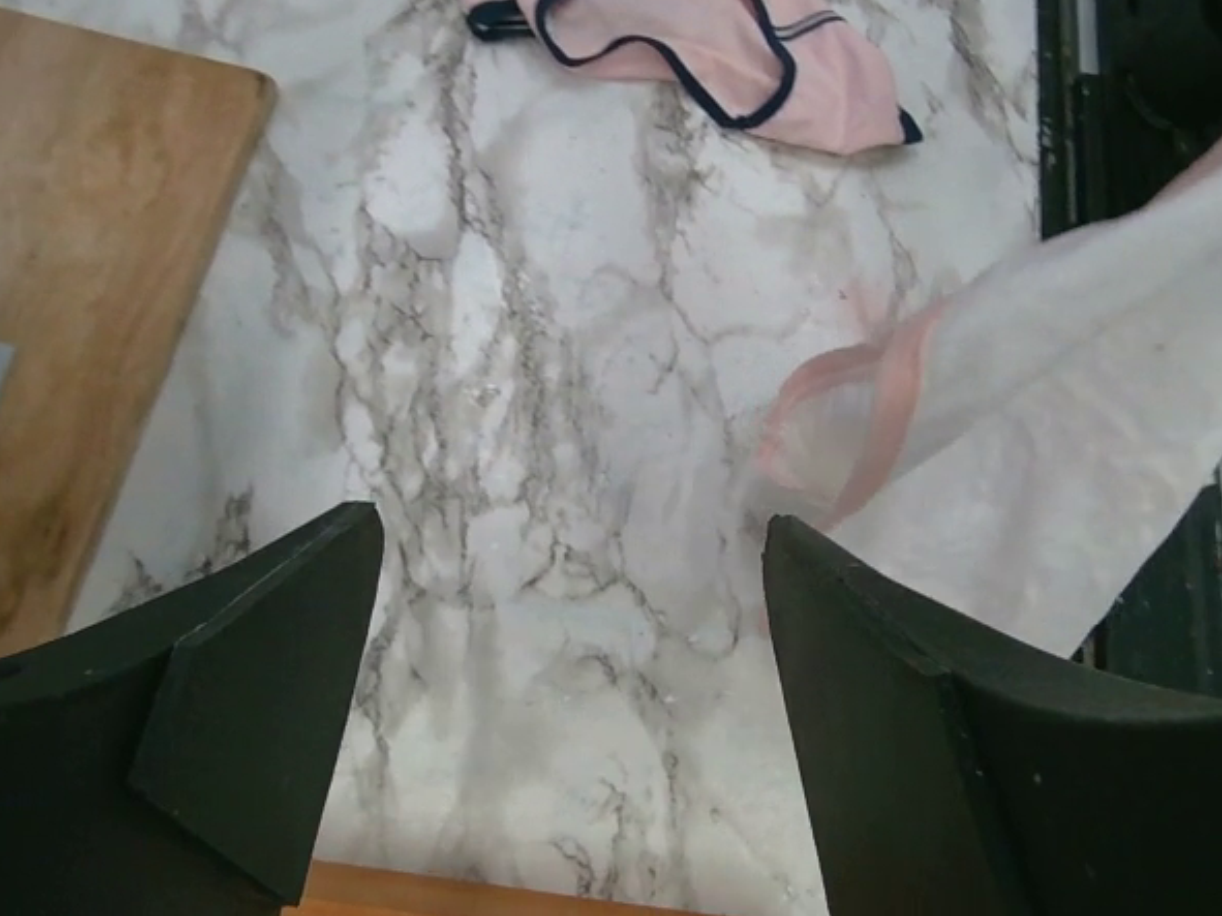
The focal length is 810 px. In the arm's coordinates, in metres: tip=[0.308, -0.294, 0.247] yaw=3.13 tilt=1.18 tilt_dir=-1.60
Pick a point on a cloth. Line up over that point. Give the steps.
Cloth: at (697, 7)
Spot straight below the gripper: (567, 629)
Error right in the picture ≈ 0.068 m
Error up in the picture ≈ 0.325 m
Picture right, in the arm's axes = (cos(yaw), sin(yaw)) = (cos(3.13), sin(3.13)) = (-1.000, 0.012)
Picture up, in the arm's axes = (-sin(yaw), cos(yaw)) = (-0.012, -1.000)
Move = error right · picture right + error up · picture up = 0.068 · (-1.000, 0.012) + 0.325 · (-0.012, -1.000) = (-0.072, -0.324) m
Goal = tip + move = (0.308, -0.294) + (-0.072, -0.324) = (0.236, -0.618) m
Distance to move = √((-0.072)² + (-0.324)²) = 0.332 m
Already lined up (within 0.02 m)? 0.332 ≥ 0.02, so no
